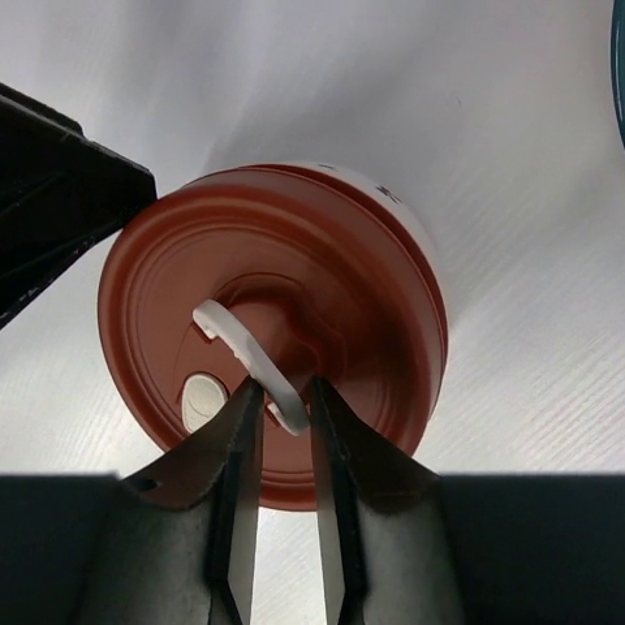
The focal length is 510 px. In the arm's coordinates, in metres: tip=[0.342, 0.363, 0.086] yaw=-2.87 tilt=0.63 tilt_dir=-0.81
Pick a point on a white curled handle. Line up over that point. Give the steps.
White curled handle: pixel (242, 340)
Where the gripper would land: (285, 384)
Gap right in the picture ≈ -0.008 m
Gap up in the picture ≈ 0.018 m
Picture right, in the arm's axes = (cos(yaw), sin(yaw)) = (cos(-2.87), sin(-2.87)) = (-0.963, -0.268)
Picture up, in the arm's axes = (-sin(yaw), cos(yaw)) = (0.268, -0.963)
Move = gap right × picture right + gap up × picture up = -0.008 × (-0.963, -0.268) + 0.018 × (0.268, -0.963) = (0.013, -0.015) m
Goal = tip + move = (0.342, 0.363) + (0.013, -0.015) = (0.355, 0.348) m
Distance to move = √(0.013² + (-0.015)²) = 0.01985 m
Lined up to begin with (within 0.02 m)? 0.01985 < 0.02, so yes
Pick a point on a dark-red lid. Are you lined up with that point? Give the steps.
Dark-red lid: pixel (352, 259)
Where the gripper would land: (285, 384)
Gap right in the picture ≈ 0.019 m
Gap up in the picture ≈ 0.038 m
Picture right, in the arm's axes = (cos(yaw), sin(yaw)) = (cos(-2.87), sin(-2.87)) = (-0.963, -0.268)
Picture up, in the arm's axes = (-sin(yaw), cos(yaw)) = (0.268, -0.963)
Move = gap right × picture right + gap up × picture up = 0.019 × (-0.963, -0.268) + 0.038 × (0.268, -0.963) = (-0.008, -0.042) m
Goal = tip + move = (0.342, 0.363) + (-0.008, -0.042) = (0.334, 0.321) m
Distance to move = √((-0.008)² + (-0.042)²) = 0.043 m
Lined up (within 0.02 m)? 0.043 ≥ 0.02, so no
